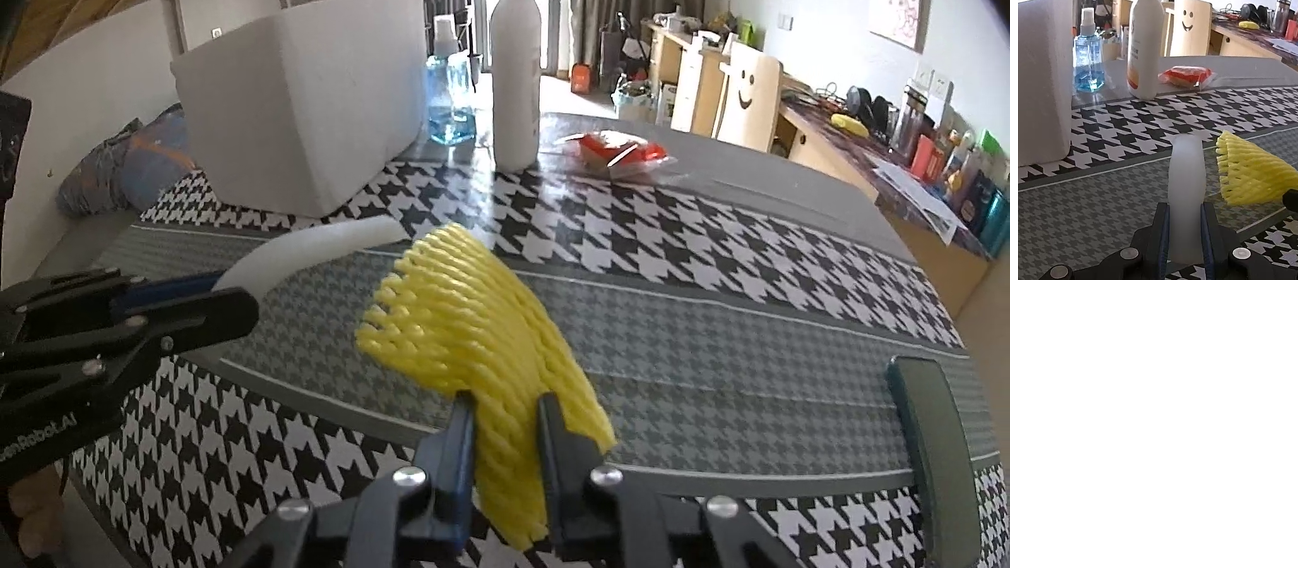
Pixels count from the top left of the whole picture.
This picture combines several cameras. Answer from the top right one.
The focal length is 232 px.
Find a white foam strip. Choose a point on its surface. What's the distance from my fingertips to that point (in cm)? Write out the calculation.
Where the fingertips would meet: at (1183, 209), depth ≈ 13.1 cm
White foam strip: at (1187, 184), depth ≈ 12.3 cm
Forward = object depth - fingertip depth = 12.3 - 13.1 = -0.8 cm
Right of the fingertips ≈ 0.2 cm
Down from the fingertips ≈ -1.6 cm
Straight-line distance = √(forward² + right² + down²) = √((-0.8)² + 0.2² + (-1.6)²) = 1.8 cm
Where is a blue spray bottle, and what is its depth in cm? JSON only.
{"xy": [1088, 57], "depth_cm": 29.2}
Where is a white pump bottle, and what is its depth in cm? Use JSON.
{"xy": [1144, 38], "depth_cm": 26.6}
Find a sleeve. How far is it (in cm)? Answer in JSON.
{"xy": [1250, 177], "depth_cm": 16.8}
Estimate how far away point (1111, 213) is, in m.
0.181
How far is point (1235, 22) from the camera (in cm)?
106.8
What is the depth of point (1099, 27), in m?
2.408
